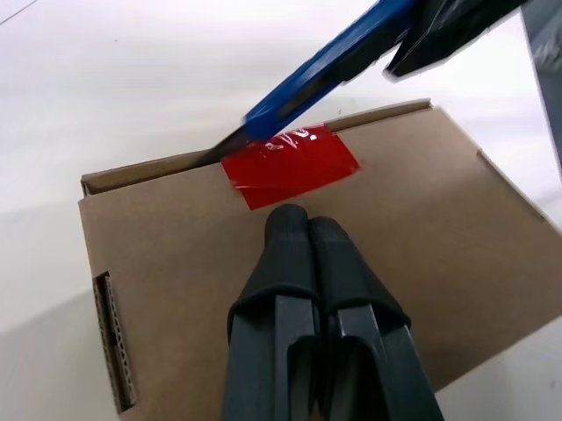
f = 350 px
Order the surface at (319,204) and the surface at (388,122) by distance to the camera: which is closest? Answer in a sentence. Of the surface at (388,122) and the surface at (319,204), the one nearer the lens is the surface at (319,204).
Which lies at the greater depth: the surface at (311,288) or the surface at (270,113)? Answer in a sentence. Of the surface at (311,288) and the surface at (270,113), the one with the larger depth is the surface at (270,113).
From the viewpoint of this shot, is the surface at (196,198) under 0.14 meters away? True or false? true
